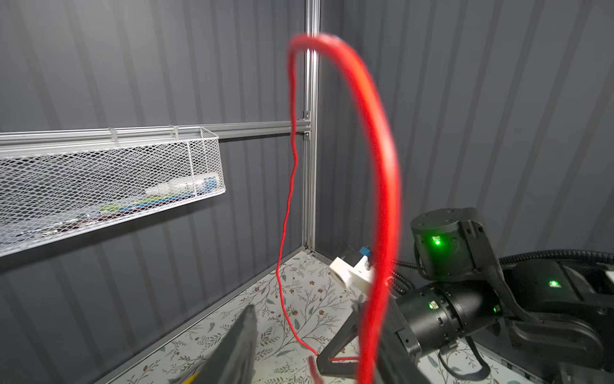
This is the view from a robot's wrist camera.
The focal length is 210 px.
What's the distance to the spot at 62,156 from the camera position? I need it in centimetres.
Roughly 27.3 cm.

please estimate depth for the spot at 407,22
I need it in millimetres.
About 500 mm from the camera.

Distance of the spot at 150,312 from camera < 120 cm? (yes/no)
Yes

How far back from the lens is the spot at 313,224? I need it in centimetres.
That's 87.8 cm.

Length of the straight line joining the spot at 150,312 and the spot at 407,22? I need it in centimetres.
88.3 cm

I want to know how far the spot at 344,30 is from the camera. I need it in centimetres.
It's 60.5 cm away.

